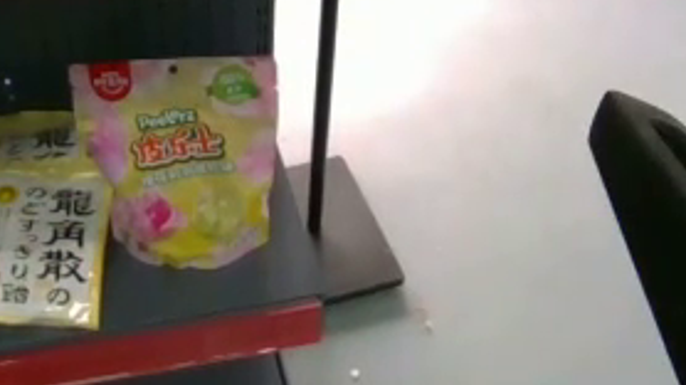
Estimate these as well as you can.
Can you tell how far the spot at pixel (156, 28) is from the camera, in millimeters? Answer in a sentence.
From the viewpoint of this photo, the spot at pixel (156, 28) is 839 mm away.
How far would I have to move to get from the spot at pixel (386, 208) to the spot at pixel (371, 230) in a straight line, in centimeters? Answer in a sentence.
Measured point to point, the spot at pixel (386, 208) and the spot at pixel (371, 230) are 10.8 cm apart.
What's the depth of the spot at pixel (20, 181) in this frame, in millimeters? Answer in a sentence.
The spot at pixel (20, 181) has a depth from the camera of 772 mm.
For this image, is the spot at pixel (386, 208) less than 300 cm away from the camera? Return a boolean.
true
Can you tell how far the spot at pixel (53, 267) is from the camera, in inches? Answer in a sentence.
Looking through the camera, the spot at pixel (53, 267) is about 28.3 in away.
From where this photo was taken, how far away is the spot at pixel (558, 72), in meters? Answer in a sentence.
Along the camera's viewing axis, the spot at pixel (558, 72) is 1.907 m out.
